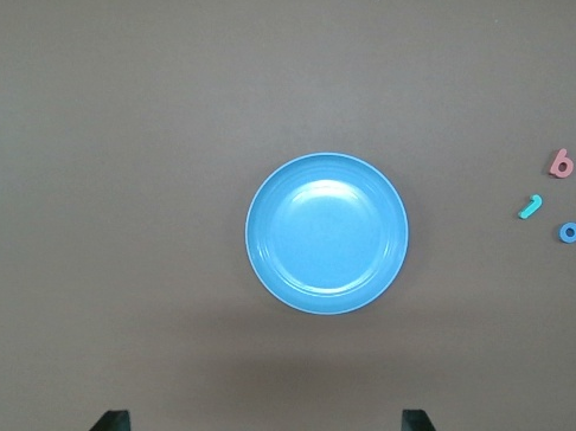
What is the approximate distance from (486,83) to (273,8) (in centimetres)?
27.5

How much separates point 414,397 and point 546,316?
0.649ft

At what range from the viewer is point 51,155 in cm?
60.0

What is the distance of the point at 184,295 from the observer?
59.5 centimetres

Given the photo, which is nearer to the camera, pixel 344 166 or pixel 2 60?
pixel 344 166

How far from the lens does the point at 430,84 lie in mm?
567

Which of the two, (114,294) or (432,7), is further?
(114,294)

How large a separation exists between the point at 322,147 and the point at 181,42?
21.8 cm

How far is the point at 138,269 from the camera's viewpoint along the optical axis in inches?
23.53

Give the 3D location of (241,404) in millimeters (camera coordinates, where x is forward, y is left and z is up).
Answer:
(595, 62, -251)

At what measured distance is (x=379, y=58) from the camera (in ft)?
1.872

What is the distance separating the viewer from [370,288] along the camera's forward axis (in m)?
0.560

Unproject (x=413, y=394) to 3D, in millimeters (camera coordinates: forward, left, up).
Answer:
(580, -163, -234)

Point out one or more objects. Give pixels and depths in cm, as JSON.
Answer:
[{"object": "blue plate", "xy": [327, 231], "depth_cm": 57.3}]

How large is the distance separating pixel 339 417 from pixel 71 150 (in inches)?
19.32

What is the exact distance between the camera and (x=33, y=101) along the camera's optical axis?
599 millimetres

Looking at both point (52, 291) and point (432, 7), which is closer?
point (432, 7)

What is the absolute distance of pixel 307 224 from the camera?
0.574 meters
